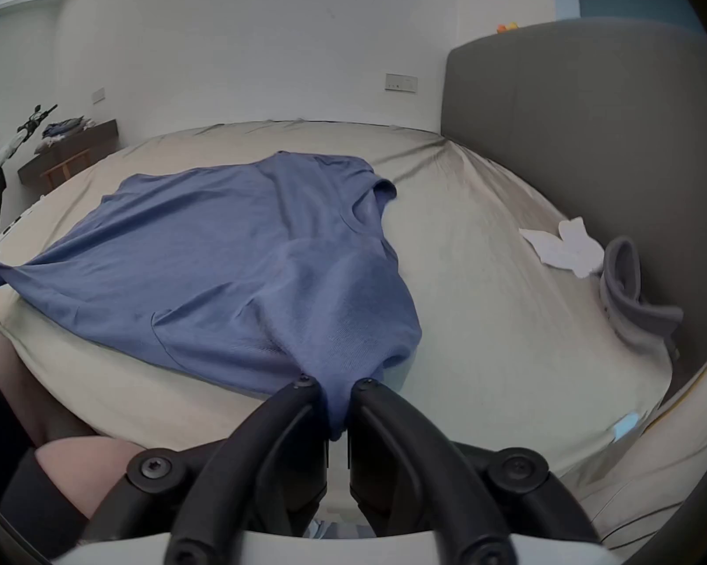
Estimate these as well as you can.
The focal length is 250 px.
- estimated depth of the spot at x=312, y=72: 99.7 centimetres.
- the spot at x=522, y=273 distance to camera: 26.9 centimetres.
- more distant of the spot at x=474, y=174 / the spot at x=225, y=253: The spot at x=474, y=174.
